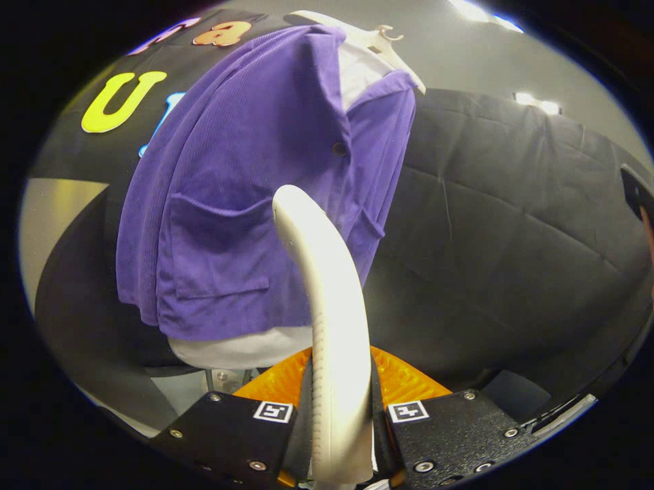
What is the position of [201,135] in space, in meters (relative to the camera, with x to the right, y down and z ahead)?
(-0.140, -0.139, 0.190)

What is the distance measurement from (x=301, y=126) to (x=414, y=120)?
0.85 meters

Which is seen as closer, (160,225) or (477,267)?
(160,225)

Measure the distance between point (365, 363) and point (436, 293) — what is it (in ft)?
2.39

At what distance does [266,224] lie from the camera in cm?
28.4

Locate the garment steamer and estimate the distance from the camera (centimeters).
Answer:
[328,299], 11.5 centimeters

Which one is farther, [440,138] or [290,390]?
[440,138]

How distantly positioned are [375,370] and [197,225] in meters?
0.24

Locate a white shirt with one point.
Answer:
(357, 68)

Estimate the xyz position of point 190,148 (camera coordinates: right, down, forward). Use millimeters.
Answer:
(-151, -122, 189)

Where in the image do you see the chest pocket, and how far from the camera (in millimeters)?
[219,224], 246 millimeters

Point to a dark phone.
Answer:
(652,224)

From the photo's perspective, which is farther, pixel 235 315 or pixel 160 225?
pixel 235 315

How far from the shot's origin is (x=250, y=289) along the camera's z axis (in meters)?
0.29

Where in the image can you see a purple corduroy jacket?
(253, 204)

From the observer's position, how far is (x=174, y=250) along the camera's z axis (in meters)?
0.22

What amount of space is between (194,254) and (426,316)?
0.78 meters

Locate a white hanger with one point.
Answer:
[377,37]

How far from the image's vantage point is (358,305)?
4.60 inches

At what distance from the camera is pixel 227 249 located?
264 mm

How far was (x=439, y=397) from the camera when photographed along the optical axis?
0.196 ft

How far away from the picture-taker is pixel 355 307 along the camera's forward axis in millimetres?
115

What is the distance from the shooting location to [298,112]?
9.13 inches
